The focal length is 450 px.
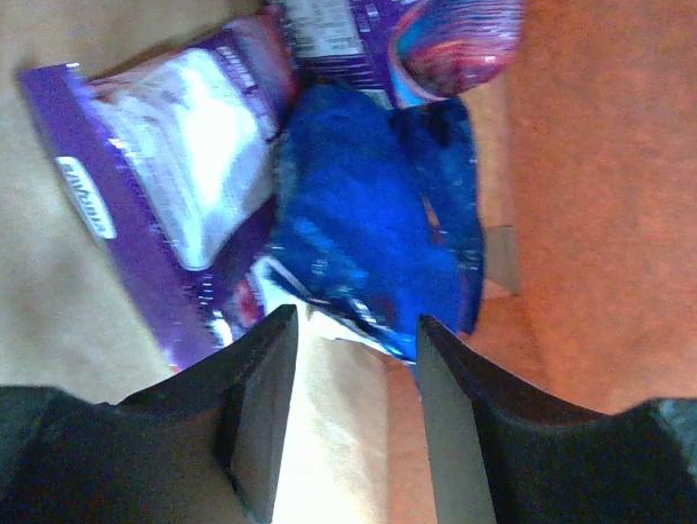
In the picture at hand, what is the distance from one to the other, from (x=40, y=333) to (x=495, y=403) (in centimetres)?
11.3

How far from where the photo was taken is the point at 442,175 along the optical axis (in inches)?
8.65

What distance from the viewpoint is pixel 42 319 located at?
117 mm

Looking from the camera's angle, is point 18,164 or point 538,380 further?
point 538,380

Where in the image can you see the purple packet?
[155,158]

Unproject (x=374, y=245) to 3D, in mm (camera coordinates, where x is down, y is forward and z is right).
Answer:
(-7, 182, 11)

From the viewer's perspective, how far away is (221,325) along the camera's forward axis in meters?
0.150

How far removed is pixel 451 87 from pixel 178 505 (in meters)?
0.197

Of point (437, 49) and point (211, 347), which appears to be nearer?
point (211, 347)

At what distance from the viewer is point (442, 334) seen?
0.394 ft

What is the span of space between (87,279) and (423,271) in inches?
4.87

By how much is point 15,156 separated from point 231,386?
85 millimetres

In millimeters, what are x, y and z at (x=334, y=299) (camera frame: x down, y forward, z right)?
(14, 171, -5)

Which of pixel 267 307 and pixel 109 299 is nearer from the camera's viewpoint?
pixel 109 299

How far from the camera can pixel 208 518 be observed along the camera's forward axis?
7.2 cm

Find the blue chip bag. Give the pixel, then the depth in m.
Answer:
[361,216], 0.182 m

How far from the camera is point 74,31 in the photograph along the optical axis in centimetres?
12.9

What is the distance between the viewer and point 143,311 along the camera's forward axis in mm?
143

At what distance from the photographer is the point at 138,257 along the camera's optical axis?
132 mm
